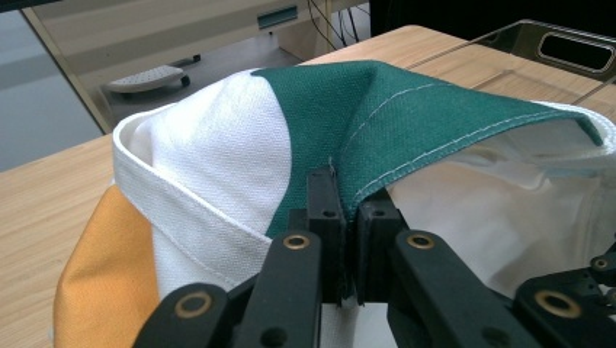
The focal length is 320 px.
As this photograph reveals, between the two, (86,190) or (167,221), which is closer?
(167,221)

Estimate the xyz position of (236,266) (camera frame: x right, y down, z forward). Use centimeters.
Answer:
(-2.3, 2.9, 9.9)

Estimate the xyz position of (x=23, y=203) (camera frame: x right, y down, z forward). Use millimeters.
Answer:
(-340, 35, 373)

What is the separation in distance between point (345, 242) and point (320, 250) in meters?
0.016

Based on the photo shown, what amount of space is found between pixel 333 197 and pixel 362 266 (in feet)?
0.067

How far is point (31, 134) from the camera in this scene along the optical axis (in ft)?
3.942

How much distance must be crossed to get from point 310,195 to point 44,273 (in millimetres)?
337

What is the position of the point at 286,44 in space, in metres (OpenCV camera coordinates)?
(-0.142, -0.852, 2.058)

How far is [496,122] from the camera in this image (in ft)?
0.304

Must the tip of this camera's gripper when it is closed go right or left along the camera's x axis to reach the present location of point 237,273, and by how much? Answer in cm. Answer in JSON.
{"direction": "left", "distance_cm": 3.2}

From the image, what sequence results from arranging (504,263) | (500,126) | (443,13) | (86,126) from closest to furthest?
(500,126) → (504,263) → (86,126) → (443,13)

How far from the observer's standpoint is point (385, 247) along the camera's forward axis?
0.264ft

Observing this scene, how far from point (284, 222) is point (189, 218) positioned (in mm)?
39

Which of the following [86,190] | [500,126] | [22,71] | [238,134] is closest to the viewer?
[500,126]

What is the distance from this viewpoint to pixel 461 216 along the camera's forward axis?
0.825 feet

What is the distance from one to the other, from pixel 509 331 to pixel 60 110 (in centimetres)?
155.4

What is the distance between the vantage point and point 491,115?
0.312 feet

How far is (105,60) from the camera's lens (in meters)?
1.235

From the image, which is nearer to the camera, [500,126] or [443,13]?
[500,126]

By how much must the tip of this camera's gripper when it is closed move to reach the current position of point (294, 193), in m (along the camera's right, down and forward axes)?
(-0.016, 0.001, 0.018)

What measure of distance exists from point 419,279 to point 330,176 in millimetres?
58

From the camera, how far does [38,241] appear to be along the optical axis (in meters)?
0.328

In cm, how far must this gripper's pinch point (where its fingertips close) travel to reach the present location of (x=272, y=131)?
3.7

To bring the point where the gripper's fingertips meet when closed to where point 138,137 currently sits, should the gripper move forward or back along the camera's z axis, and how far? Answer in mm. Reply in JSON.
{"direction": "forward", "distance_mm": 44}

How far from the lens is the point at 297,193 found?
131mm

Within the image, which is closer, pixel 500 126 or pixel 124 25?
pixel 500 126

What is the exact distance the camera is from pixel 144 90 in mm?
1763
